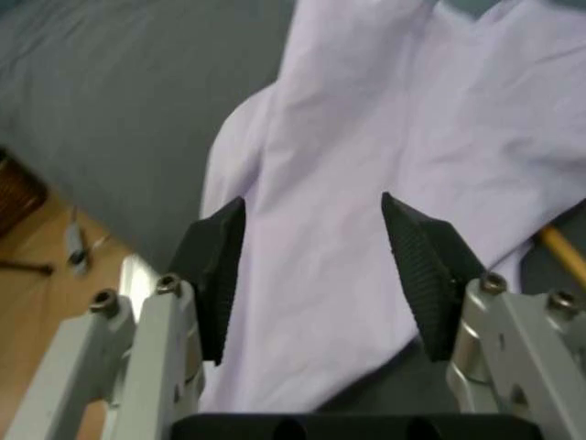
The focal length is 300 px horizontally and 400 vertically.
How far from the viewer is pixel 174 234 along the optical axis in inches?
17.18

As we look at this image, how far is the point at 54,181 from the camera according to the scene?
0.589 m

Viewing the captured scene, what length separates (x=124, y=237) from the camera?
458 millimetres
